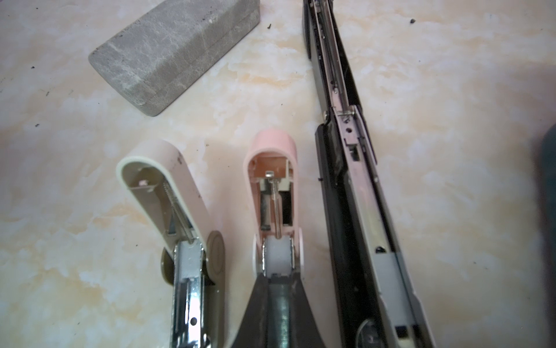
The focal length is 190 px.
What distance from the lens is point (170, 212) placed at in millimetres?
96

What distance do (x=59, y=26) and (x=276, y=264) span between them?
0.386 metres

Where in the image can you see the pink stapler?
[272, 168]

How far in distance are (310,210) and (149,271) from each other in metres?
0.112

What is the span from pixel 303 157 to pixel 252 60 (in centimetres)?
11.6

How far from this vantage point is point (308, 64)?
0.189m

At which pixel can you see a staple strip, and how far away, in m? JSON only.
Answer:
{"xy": [279, 313], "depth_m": 0.088}

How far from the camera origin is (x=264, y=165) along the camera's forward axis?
81mm

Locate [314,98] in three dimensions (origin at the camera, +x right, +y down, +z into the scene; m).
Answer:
(0.033, -0.062, 0.172)

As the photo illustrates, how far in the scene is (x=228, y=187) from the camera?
14.5cm

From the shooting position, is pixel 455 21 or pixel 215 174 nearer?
pixel 215 174

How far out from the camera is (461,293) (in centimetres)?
10.9

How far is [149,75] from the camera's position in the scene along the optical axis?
153 mm

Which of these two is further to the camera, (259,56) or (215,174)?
(259,56)

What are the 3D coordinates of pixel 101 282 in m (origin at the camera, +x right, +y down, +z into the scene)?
(-0.114, 0.066, 0.126)

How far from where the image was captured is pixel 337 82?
0.141 metres

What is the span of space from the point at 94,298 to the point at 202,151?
11.2 centimetres

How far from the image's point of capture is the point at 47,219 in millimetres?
147

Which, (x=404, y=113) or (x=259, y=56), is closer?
(x=404, y=113)
